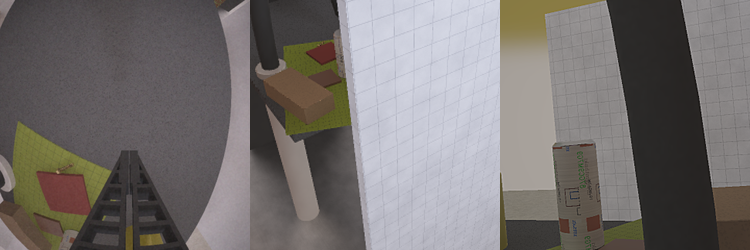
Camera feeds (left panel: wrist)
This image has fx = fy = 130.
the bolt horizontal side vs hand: Left
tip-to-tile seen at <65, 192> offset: Left 11.6cm, down 10.0cm, forward 1.0cm
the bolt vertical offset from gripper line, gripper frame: Down 5.3cm
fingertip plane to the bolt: 2.7cm
